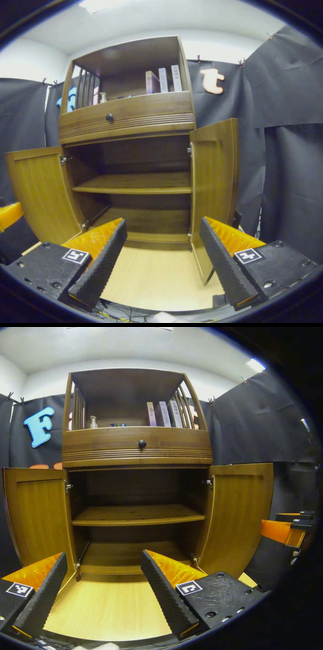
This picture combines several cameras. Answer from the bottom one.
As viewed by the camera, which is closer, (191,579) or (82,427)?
(191,579)

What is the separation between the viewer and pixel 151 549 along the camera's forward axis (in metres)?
0.765

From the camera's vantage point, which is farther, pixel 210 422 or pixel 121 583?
pixel 210 422

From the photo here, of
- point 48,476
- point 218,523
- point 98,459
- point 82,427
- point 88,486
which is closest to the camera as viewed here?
point 48,476

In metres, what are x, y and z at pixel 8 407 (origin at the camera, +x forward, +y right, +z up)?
(0.463, -0.991, 0.716)

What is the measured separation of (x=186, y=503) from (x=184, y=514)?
0.164m

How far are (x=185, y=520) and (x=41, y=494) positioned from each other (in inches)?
18.97

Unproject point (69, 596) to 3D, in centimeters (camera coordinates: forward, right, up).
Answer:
(35.3, -29.9, -50.2)

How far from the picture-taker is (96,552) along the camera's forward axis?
660 mm

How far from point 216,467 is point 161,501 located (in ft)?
1.465

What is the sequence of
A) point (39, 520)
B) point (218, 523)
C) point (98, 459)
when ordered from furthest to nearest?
point (218, 523), point (98, 459), point (39, 520)

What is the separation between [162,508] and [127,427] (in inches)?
17.32

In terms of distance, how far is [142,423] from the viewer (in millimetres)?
839

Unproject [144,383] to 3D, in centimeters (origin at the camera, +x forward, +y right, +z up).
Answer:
(58.5, -1.7, 60.9)

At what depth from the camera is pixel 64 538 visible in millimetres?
377

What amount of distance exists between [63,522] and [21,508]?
20.7cm

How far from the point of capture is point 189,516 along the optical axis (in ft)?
1.921

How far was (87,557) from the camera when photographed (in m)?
0.599

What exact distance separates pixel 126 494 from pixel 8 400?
3.980 ft

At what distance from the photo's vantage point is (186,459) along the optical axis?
1.665 feet

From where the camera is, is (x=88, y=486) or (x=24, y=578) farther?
(x=88, y=486)

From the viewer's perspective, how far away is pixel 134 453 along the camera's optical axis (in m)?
0.460

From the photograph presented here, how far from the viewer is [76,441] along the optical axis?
403 mm
